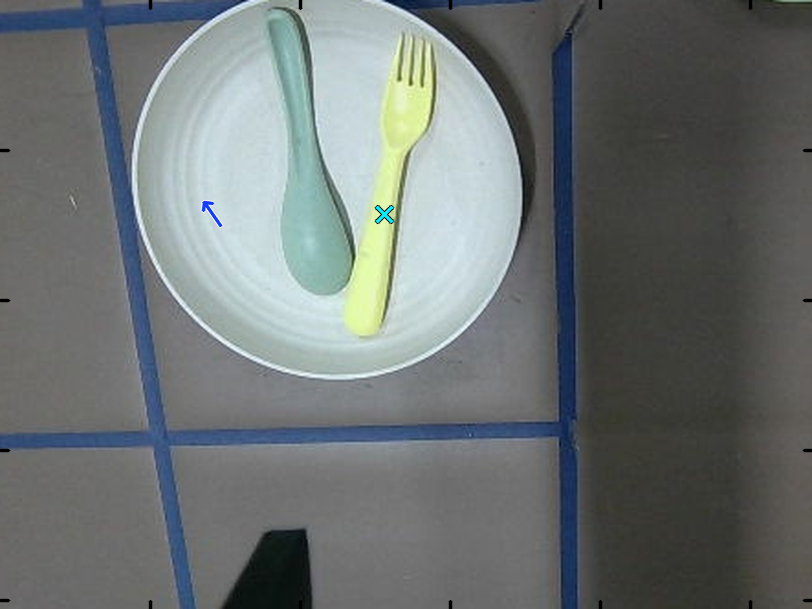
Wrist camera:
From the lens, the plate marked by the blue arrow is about 46.0 centimetres away.
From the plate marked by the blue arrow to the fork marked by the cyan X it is 9.9 centimetres.
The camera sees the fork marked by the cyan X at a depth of 44.9 centimetres.
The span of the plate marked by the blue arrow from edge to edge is 20.1 centimetres.
